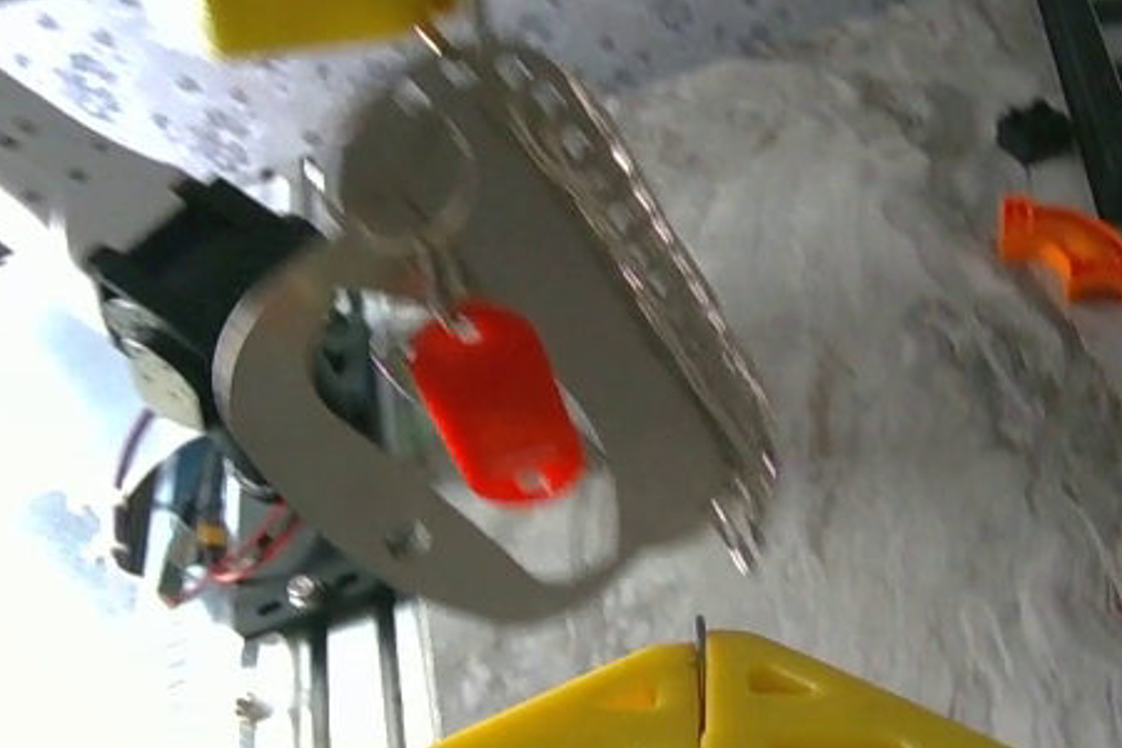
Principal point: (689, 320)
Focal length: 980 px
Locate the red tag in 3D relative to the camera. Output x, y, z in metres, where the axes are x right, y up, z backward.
(-0.034, -0.009, -0.162)
